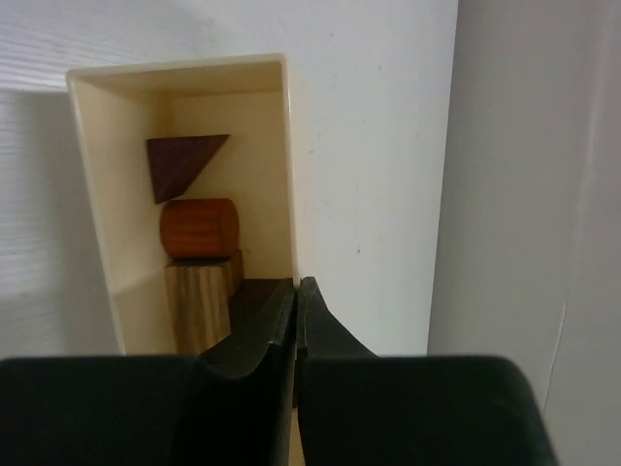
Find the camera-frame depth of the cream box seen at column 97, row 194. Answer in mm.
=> Roughly 135 mm.
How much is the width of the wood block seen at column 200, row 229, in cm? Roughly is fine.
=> Roughly 3 cm.
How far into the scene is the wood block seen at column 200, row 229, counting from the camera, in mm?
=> Roughly 163 mm.
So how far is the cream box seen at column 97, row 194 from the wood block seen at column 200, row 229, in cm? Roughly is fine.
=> Roughly 4 cm.
